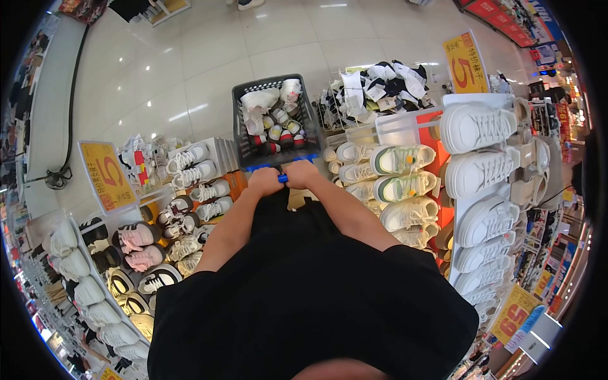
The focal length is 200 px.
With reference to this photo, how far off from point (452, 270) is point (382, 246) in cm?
27.9

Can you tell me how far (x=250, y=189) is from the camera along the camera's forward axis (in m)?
0.56

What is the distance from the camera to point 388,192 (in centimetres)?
58.4

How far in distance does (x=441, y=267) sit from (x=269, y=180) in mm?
804

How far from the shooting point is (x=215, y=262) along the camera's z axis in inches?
11.47

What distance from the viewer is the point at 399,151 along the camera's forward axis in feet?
1.83

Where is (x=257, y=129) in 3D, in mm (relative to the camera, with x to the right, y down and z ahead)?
(-232, -280, 1063)

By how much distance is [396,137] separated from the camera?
629 millimetres

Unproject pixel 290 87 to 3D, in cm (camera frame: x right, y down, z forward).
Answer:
(-4.1, -46.6, 92.7)

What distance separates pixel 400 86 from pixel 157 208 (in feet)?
4.57

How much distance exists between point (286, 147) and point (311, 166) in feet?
1.97

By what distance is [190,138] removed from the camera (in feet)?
4.32

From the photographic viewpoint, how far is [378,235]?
331mm

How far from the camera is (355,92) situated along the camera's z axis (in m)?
0.73

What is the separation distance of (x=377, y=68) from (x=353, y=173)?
527mm

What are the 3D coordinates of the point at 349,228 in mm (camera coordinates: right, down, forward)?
(107, 103, 394)

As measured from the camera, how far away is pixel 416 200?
61.0 centimetres
